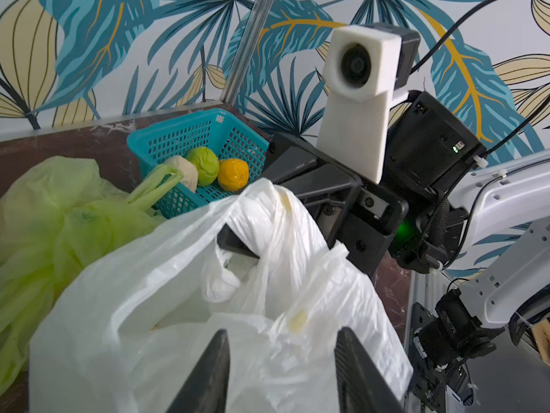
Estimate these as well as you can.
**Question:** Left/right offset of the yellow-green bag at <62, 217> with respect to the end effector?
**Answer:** 7.9 in left

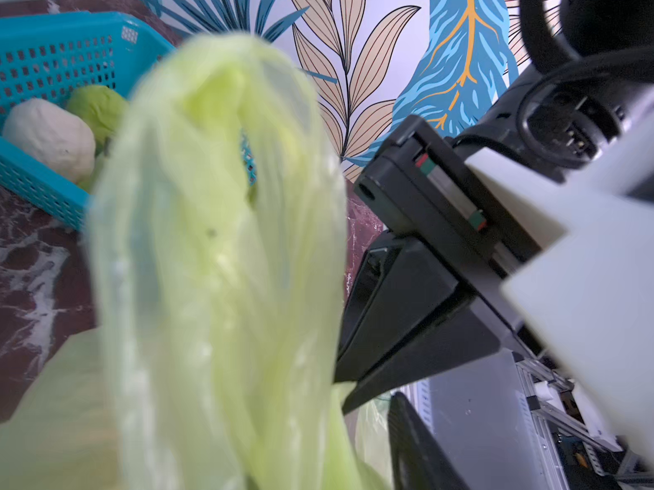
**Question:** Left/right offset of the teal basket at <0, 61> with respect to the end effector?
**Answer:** 11.8 in left

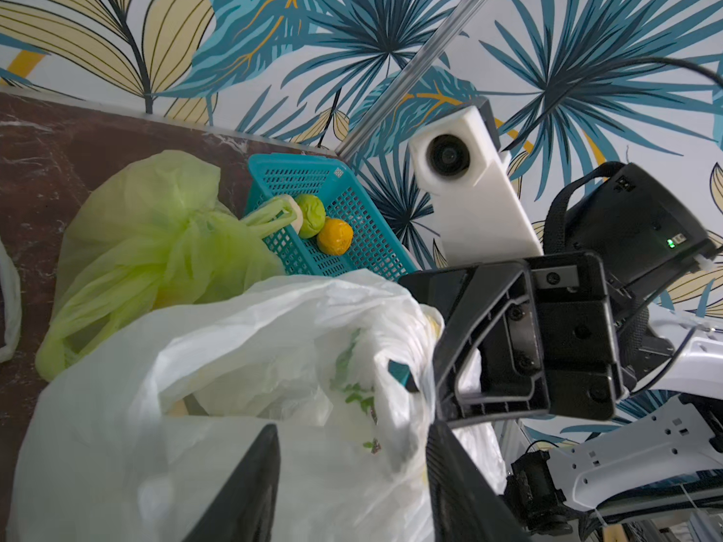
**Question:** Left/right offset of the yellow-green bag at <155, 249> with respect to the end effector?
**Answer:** 6.2 in left

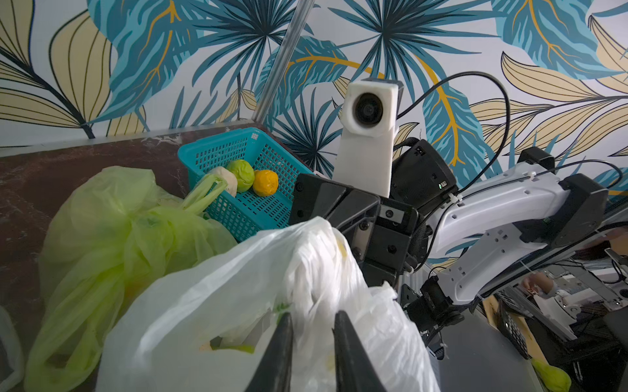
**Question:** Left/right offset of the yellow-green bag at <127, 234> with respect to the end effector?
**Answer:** 7.4 in left

